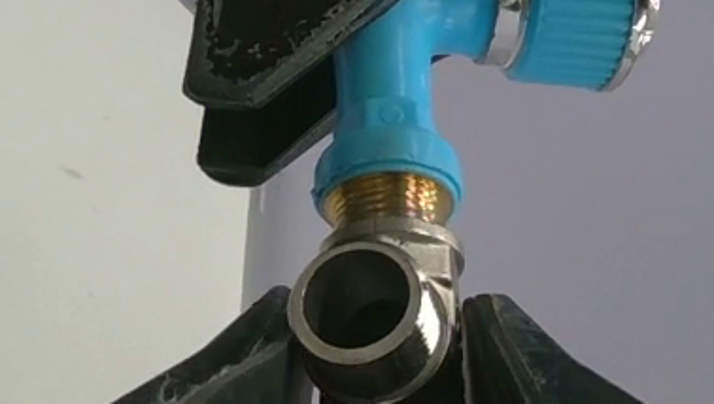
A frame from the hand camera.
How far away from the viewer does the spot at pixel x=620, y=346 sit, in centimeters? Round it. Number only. 72
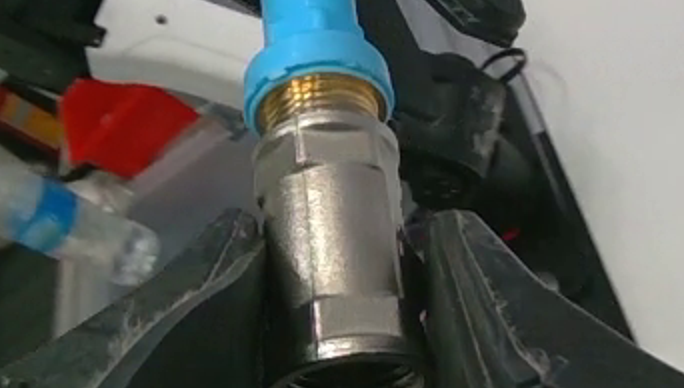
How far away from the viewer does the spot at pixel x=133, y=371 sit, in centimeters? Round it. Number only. 8
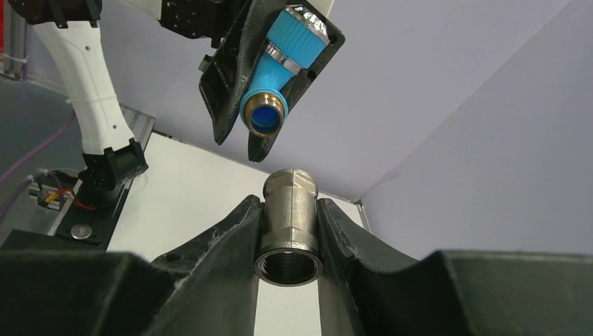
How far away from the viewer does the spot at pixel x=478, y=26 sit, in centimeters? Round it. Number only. 71
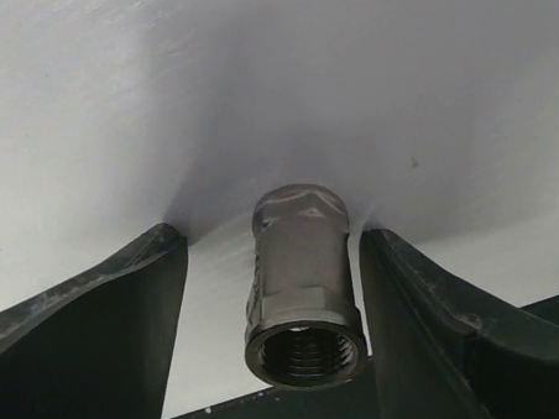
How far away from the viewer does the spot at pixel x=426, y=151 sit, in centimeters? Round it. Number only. 13
